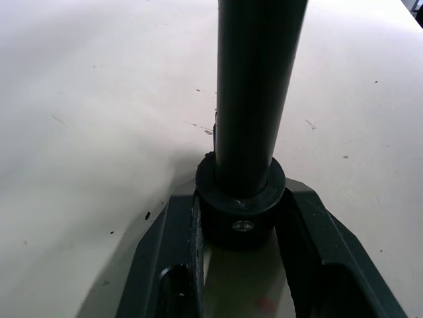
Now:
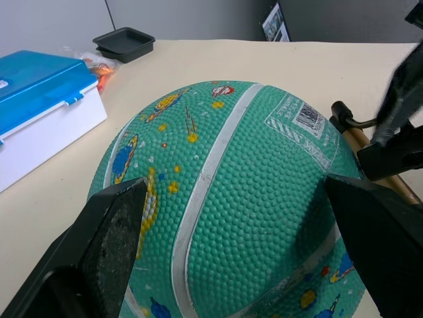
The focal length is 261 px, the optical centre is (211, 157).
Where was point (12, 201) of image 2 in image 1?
out of view
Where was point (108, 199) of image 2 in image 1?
on the gripper
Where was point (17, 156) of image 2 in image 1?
out of view
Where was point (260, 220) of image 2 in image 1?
out of view
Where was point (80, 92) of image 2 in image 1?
out of view
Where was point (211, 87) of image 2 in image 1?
out of view
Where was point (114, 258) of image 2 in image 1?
on the gripper
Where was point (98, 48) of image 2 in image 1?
out of view
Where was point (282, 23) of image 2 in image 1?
out of view
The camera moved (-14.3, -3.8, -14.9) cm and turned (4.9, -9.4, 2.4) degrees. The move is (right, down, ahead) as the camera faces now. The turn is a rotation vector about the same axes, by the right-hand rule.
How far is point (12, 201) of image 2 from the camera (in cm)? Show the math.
Same point in image 1: out of view, so can't triangulate
Depth ≈ 33.3 cm
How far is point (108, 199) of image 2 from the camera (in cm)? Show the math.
Same point in image 1: it moves with the camera, so can't triangulate
Depth ≈ 7.2 cm
